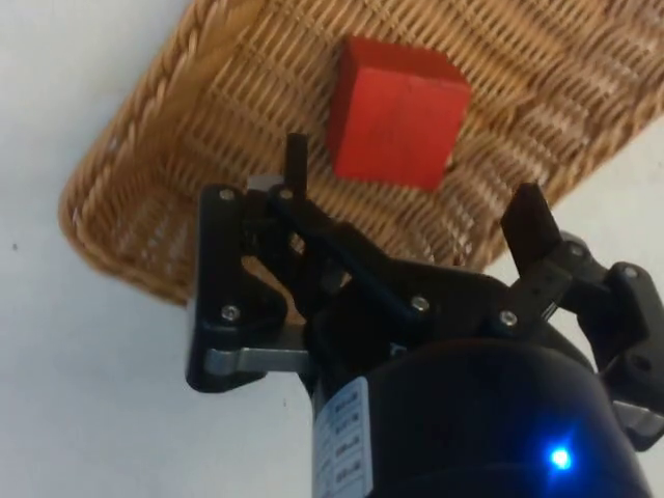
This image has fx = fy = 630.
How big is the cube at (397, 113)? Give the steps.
Real size ≈ 6.5 cm
Edges: (384, 183), (411, 47)
Size in the image = √((411 − 384)² + (183 − 47)²) = 139 px
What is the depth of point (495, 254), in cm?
32.0
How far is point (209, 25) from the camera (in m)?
0.245
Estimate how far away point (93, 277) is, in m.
0.378
